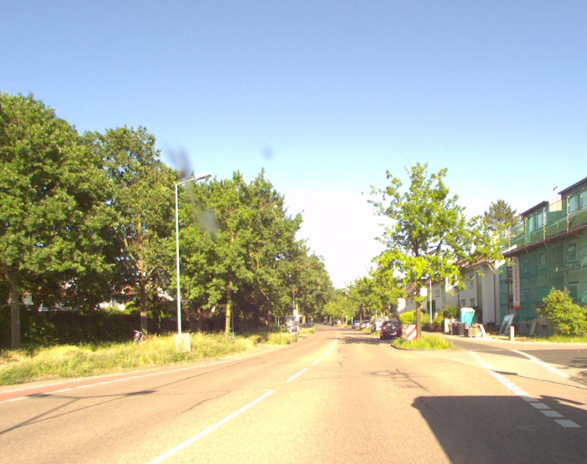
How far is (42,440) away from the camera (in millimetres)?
6445

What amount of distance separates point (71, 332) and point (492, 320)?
1450 inches

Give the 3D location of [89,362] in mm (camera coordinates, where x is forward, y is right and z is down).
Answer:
(17302, -7519, 4837)

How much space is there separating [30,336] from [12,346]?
204 inches

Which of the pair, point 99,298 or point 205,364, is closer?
point 205,364

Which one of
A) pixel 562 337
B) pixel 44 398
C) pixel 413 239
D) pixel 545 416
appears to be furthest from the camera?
pixel 562 337

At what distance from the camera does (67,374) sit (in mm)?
16069

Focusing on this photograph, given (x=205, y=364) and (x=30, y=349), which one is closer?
(x=205, y=364)

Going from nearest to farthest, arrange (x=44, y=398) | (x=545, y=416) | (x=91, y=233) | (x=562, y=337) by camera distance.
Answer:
(x=545, y=416), (x=44, y=398), (x=91, y=233), (x=562, y=337)

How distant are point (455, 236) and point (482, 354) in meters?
9.17

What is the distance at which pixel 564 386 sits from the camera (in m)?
9.49

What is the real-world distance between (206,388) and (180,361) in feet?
32.1

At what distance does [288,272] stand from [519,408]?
31.8m

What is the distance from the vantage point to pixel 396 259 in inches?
944

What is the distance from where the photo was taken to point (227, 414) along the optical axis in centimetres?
758

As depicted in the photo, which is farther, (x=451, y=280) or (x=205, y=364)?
(x=451, y=280)

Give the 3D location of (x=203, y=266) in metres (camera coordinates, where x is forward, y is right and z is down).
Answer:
(25.92, -4.85, 2.01)

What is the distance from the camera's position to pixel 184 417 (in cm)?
756

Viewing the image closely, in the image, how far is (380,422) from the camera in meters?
6.38

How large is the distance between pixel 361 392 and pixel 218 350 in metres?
15.3

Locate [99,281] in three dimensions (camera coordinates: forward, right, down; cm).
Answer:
(2762, -1106, 301)

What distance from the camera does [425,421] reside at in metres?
6.37

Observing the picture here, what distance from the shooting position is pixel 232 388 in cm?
1076
